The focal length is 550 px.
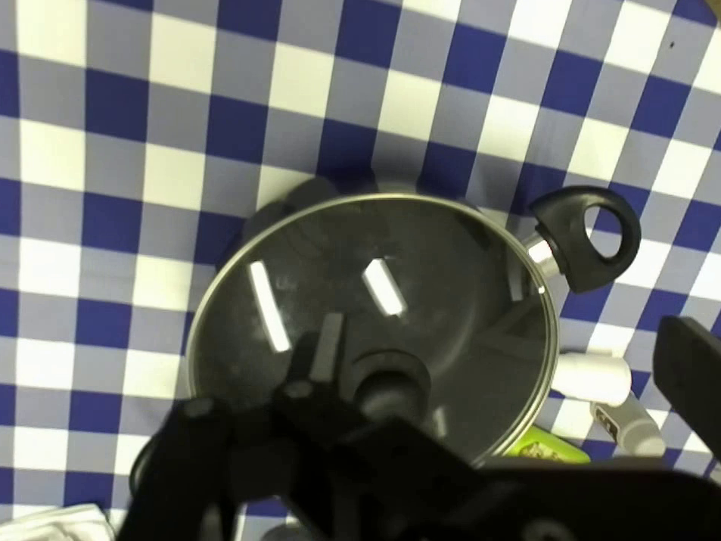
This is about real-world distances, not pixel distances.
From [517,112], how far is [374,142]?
0.113 metres

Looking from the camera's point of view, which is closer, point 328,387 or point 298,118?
point 328,387

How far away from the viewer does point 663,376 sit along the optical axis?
15.3 centimetres

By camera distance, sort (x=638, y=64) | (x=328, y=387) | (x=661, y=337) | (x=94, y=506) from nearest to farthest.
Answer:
(x=328, y=387), (x=661, y=337), (x=638, y=64), (x=94, y=506)

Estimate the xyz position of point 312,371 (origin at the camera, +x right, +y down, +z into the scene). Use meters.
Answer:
(-0.011, 0.023, 0.127)

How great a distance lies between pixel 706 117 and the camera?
439mm

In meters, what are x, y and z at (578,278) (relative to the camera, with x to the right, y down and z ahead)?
(0.150, 0.006, 0.373)

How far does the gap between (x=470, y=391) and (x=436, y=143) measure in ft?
0.661

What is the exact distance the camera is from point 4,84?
1.263 ft

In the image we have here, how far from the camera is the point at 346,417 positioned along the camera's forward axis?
0.107 m

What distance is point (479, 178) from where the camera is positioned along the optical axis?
17.34 inches

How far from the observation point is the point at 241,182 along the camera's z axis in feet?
1.393

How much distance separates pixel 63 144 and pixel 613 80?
0.408m

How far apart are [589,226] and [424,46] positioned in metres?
0.207

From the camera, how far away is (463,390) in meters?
0.454

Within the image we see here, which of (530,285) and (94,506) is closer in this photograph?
(530,285)

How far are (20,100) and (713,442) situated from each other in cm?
43.7

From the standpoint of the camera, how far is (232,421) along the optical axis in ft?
0.357

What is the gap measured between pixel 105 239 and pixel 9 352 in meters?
0.126

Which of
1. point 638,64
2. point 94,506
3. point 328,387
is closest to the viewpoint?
point 328,387

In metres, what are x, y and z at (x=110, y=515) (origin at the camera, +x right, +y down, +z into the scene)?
(-0.231, 0.228, 0.531)

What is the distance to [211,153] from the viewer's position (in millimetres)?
414

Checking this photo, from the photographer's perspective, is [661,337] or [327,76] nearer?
[661,337]
